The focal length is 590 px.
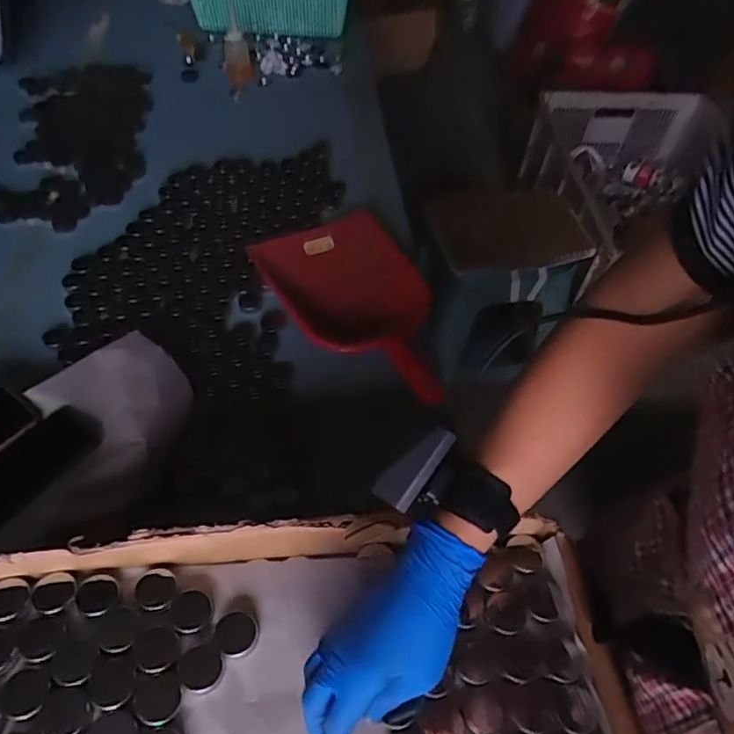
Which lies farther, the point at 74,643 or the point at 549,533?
the point at 549,533

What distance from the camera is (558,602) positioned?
1.608 ft

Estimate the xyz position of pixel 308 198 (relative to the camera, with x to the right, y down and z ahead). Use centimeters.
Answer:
(-10.7, -31.1, 108.6)

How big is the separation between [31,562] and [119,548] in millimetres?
70

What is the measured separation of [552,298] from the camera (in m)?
1.445

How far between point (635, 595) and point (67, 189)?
1.138m

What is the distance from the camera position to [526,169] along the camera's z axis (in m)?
1.984

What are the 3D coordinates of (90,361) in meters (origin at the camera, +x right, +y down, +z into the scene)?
(-0.356, -0.007, 0.752)

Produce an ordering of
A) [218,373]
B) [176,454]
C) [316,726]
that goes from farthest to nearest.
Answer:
[218,373] > [176,454] > [316,726]

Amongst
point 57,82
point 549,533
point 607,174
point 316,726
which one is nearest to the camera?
point 316,726

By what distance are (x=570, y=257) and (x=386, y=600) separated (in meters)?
1.133

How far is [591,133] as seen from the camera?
2.041m

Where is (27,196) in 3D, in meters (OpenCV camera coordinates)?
(-0.661, -0.331, 1.139)

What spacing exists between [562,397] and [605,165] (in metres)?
1.889

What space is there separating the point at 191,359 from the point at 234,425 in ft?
0.416

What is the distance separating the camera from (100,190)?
1.207 metres

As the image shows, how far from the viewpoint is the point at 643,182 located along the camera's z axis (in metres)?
2.090

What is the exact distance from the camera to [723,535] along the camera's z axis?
0.254m

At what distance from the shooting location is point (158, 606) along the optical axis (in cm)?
46.9

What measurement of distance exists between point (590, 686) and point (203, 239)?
859 millimetres

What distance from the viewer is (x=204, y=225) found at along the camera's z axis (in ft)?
3.406

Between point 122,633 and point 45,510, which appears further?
point 45,510

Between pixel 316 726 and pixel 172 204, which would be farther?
pixel 172 204
